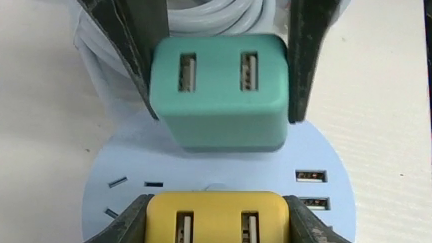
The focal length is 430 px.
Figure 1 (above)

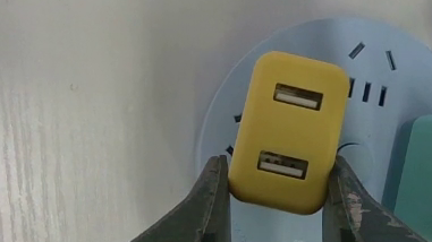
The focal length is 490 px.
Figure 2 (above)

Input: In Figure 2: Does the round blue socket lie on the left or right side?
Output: right
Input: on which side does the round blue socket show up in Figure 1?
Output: left
